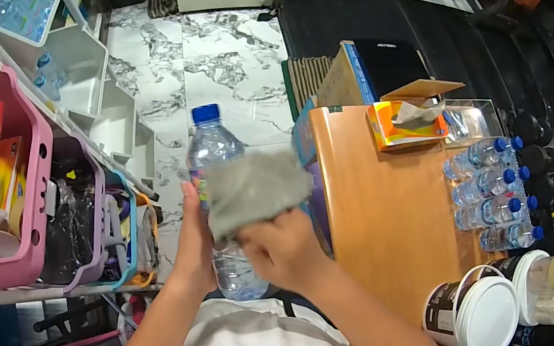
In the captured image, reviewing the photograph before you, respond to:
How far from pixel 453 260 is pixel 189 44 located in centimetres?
167.4

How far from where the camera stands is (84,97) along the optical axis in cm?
80.3

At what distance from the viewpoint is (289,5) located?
1.85 m

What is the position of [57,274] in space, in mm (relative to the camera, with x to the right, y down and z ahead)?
(-499, 228, 555)

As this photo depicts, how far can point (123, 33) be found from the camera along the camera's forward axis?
1658 mm

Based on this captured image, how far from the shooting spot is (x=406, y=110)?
2.227ft

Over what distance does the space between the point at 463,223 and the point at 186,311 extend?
75.6 cm

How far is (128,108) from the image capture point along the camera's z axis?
108.7 cm

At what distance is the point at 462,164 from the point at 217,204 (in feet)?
2.42

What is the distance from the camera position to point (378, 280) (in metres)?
0.68

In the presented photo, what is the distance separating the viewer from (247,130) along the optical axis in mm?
1594

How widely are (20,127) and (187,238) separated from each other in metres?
0.39

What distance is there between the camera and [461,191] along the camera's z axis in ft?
2.46

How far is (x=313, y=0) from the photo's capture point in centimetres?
185.9

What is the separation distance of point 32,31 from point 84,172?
0.38 meters

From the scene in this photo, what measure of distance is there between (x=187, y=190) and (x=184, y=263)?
79 mm

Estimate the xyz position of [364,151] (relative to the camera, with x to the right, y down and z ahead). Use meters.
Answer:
(0.226, -0.057, 0.778)

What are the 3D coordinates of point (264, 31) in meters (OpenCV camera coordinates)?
(-0.059, -0.855, 1.740)
